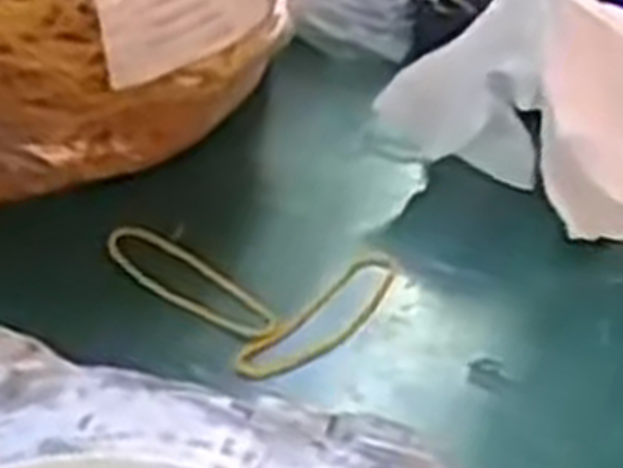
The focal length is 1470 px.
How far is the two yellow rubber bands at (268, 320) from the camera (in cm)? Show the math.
Edges: (105, 243), (397, 280)
Physical span ≈ 9.8 cm
Span in the image = √((397 - 105)² + (280 - 243)²) = 294 px
Depth = focal length · physical span / span in the image = 1470 · 9.8 / 294 = 49.0 cm
